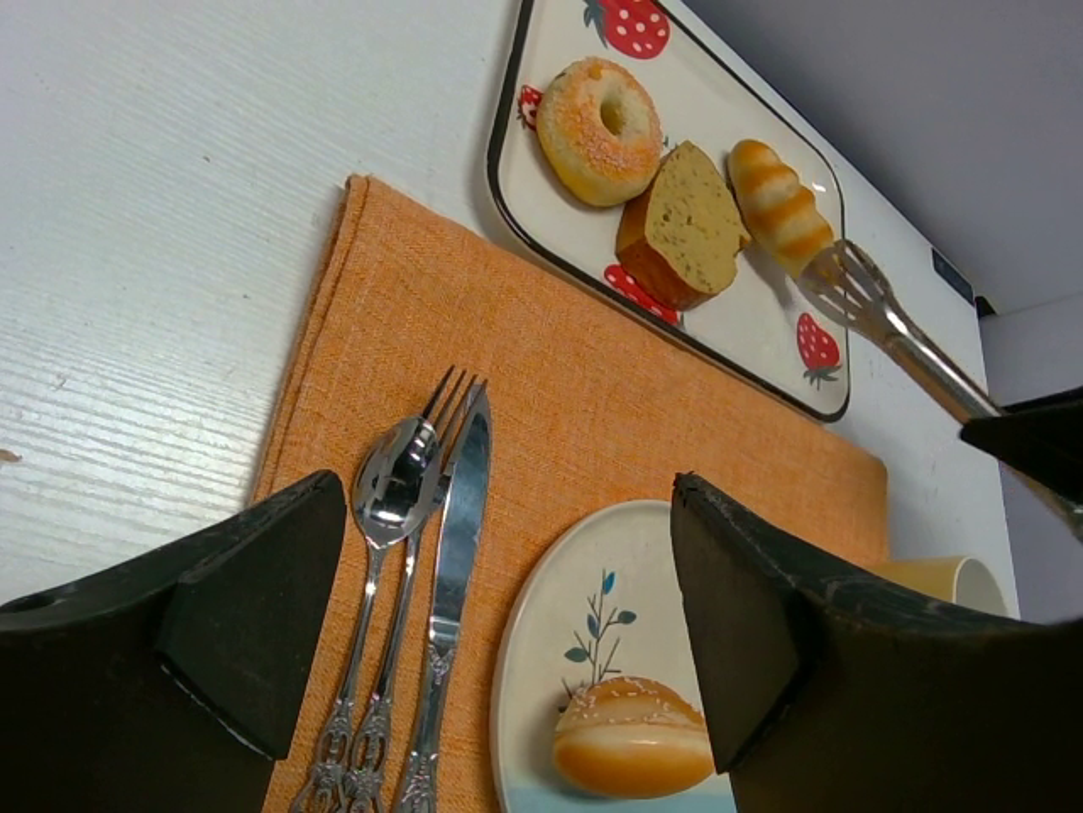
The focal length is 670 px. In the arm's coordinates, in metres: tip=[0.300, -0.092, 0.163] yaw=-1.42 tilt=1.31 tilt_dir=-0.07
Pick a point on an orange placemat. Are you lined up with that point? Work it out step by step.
Orange placemat: at (606, 410)
Going straight down, the gripper lands at: (285, 554)
Gap right in the image: about 0.163 m
Gap up in the image: about 0.093 m
Image right, in the arm's axes = (cos(yaw), sin(yaw)) = (cos(-1.42), sin(-1.42)) = (0.150, -0.989)
Image up, in the arm's axes = (-sin(yaw), cos(yaw)) = (0.989, 0.150)
Move = gap right * image right + gap up * image up = 0.163 * (0.150, -0.989) + 0.093 * (0.989, 0.150) = (0.116, -0.147) m
Goal = tip + move = (0.300, -0.092) + (0.116, -0.147) = (0.416, -0.239) m
Distance to move = sqrt(0.116^2 + (-0.147)^2) = 0.187 m
Lined up (within 0.02 m)? 0.187 >= 0.02, so no
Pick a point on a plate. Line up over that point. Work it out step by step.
Plate: at (611, 566)
Going straight down, the gripper lands at: (285, 554)
Gap right in the image: about 0.164 m
Gap up in the image: about 0.007 m
Image right, in the arm's axes = (cos(yaw), sin(yaw)) = (cos(-1.42), sin(-1.42)) = (0.150, -0.989)
Image up, in the arm's axes = (-sin(yaw), cos(yaw)) = (0.989, 0.150)
Move = gap right * image right + gap up * image up = 0.164 * (0.150, -0.989) + 0.007 * (0.989, 0.150) = (0.032, -0.161) m
Goal = tip + move = (0.300, -0.092) + (0.032, -0.161) = (0.332, -0.253) m
Distance to move = sqrt(0.032^2 + (-0.161)^2) = 0.164 m
Lined up to begin with (within 0.02 m)? 0.164 >= 0.02, so no
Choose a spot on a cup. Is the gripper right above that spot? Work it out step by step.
Cup: at (956, 580)
Going straight down, the gripper lands at: (285, 554)
Gap right in the image: about 0.342 m
Gap up in the image: about 0.004 m
Image right, in the arm's axes = (cos(yaw), sin(yaw)) = (cos(-1.42), sin(-1.42)) = (0.150, -0.989)
Image up, in the arm's axes = (-sin(yaw), cos(yaw)) = (0.989, 0.150)
Move = gap right * image right + gap up * image up = 0.342 * (0.150, -0.989) + 0.004 * (0.989, 0.150) = (0.055, -0.338) m
Goal = tip + move = (0.300, -0.092) + (0.055, -0.338) = (0.355, -0.430) m
Distance to move = sqrt(0.055^2 + (-0.338)^2) = 0.342 m
Lined up (within 0.02 m)? 0.342 >= 0.02, so no
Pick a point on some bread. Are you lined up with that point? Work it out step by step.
Bread: at (682, 236)
Going straight down, the gripper lands at: (285, 554)
Gap right in the image: about 0.215 m
Gap up in the image: about 0.217 m
Image right, in the arm's axes = (cos(yaw), sin(yaw)) = (cos(-1.42), sin(-1.42)) = (0.150, -0.989)
Image up, in the arm's axes = (-sin(yaw), cos(yaw)) = (0.989, 0.150)
Move = gap right * image right + gap up * image up = 0.215 * (0.150, -0.989) + 0.217 * (0.989, 0.150) = (0.247, -0.180) m
Goal = tip + move = (0.300, -0.092) + (0.247, -0.180) = (0.547, -0.272) m
Distance to move = sqrt(0.247^2 + (-0.180)^2) = 0.306 m
Lined up (within 0.02 m)? 0.306 >= 0.02, so no
